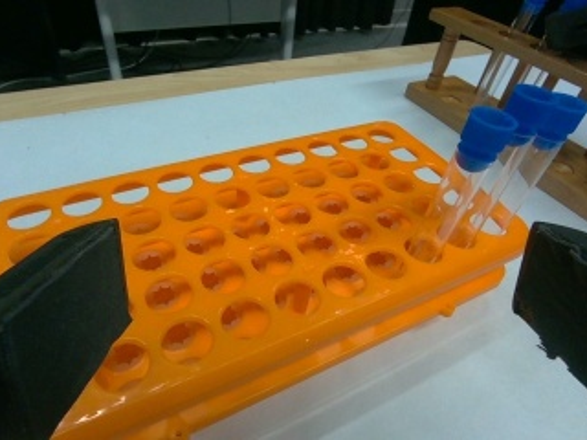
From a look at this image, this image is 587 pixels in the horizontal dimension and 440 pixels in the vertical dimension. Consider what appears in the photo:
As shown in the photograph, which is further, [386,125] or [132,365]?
[386,125]

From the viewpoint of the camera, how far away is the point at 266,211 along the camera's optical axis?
19.5 centimetres

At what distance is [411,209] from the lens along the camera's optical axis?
207 millimetres

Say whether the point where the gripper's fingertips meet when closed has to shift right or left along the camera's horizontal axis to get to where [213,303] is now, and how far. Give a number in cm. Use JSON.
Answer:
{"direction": "left", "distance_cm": 3.7}

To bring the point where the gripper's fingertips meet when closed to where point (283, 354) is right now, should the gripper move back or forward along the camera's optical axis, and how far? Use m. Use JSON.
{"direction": "forward", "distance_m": 0.033}

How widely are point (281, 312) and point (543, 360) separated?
0.147 m

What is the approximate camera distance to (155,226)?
18.6cm

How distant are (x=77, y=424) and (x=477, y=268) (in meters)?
0.171

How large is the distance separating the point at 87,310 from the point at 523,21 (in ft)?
1.197

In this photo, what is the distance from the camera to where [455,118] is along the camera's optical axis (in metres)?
0.370

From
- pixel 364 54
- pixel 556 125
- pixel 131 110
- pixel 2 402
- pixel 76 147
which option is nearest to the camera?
pixel 2 402

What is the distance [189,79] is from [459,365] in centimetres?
39.3

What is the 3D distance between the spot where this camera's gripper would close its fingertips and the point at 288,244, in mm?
66

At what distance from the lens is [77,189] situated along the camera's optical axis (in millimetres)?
192

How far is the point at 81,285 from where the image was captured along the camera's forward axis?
0.228 ft

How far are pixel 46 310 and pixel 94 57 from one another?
2171 mm

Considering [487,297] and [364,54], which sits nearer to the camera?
[487,297]

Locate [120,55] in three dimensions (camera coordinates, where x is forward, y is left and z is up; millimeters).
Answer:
(1868, 826, 783)

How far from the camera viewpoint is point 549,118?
0.157 m

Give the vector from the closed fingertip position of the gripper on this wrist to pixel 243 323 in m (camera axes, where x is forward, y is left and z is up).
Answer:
(0.040, 0.026, -0.032)

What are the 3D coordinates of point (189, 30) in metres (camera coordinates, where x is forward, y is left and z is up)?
(2.012, 0.530, 0.969)

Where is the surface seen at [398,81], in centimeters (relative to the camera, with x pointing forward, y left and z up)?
(44.7, -11.7, 15.4)

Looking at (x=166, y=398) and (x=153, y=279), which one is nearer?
(x=166, y=398)

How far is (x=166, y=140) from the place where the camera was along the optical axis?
1.040 ft

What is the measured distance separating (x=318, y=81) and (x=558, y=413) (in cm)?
35.2

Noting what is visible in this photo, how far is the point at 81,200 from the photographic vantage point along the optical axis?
19.1 cm

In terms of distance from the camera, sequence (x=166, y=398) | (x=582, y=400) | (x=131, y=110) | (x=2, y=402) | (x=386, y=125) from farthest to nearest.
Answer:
(x=131, y=110) → (x=386, y=125) → (x=582, y=400) → (x=166, y=398) → (x=2, y=402)
